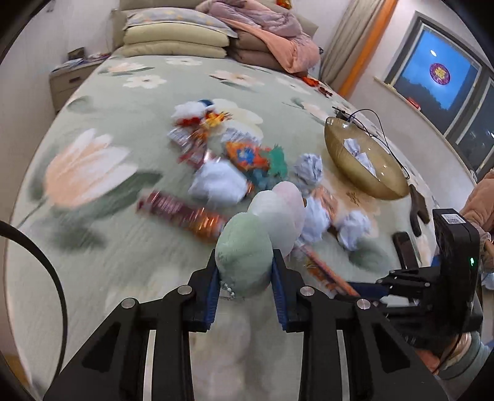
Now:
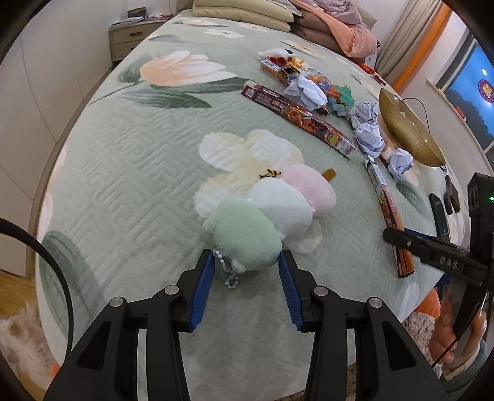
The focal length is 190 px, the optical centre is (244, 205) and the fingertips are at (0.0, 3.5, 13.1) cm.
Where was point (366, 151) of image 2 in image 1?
[309, 241]
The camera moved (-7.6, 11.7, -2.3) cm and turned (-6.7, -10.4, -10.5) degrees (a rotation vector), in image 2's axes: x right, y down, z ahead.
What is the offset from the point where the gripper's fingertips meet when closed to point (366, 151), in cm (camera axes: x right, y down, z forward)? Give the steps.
In image 1: (309, 241)
Lens distortion: too large to triangulate
Depth by eye ≈ 23.9 cm
Right of the camera ≈ 18.7 cm
Down from the camera ≈ -8.3 cm
Offset = (right, down, depth) - fingertips = (18.7, -8.3, 23.9) - (0.0, 3.5, 13.1) = (18.7, -11.8, 10.8) cm
Would the fingertips close on that exact spot? no
